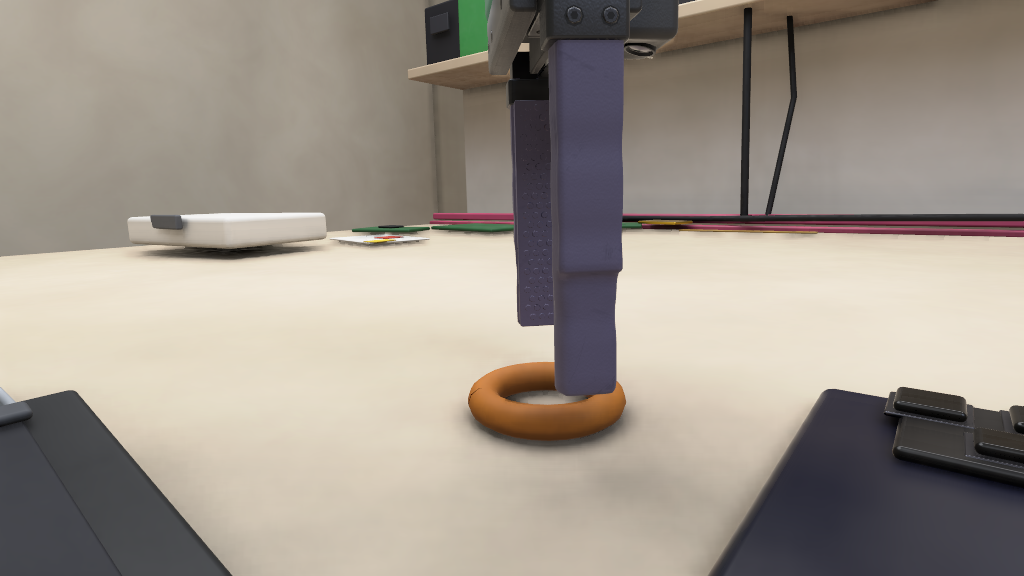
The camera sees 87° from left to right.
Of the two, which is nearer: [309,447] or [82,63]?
[309,447]

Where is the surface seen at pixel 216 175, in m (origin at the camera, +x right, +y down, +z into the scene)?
(-1.177, -0.448, 2.165)

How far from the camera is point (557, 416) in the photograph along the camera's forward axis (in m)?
0.18

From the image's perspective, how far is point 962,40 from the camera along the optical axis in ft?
3.46

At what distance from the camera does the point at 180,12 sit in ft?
6.62

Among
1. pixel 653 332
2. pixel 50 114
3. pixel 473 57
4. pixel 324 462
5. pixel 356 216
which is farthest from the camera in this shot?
pixel 356 216

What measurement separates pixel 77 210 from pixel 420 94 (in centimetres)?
167.2

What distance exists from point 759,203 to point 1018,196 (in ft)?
1.52

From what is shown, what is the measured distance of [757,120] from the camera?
1.30m

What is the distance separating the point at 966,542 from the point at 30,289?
72.0 centimetres

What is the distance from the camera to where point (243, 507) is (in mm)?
148

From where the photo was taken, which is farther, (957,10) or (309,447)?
(957,10)

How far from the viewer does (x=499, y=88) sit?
1.76 meters

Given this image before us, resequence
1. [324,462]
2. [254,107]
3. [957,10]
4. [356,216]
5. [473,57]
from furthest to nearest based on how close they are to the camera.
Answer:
[356,216]
[254,107]
[473,57]
[957,10]
[324,462]

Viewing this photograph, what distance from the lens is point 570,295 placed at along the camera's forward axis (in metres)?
0.15

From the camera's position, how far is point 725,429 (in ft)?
0.62

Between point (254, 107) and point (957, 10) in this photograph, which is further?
point (254, 107)

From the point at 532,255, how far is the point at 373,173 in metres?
2.67

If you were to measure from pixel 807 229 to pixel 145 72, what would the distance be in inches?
86.08

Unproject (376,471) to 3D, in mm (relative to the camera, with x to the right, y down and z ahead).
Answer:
(-41, 56, 166)

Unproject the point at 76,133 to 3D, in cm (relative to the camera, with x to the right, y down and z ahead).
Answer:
(-144.9, -51.4, 180.9)

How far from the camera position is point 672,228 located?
1.18 meters

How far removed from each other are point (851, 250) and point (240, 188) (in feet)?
7.28
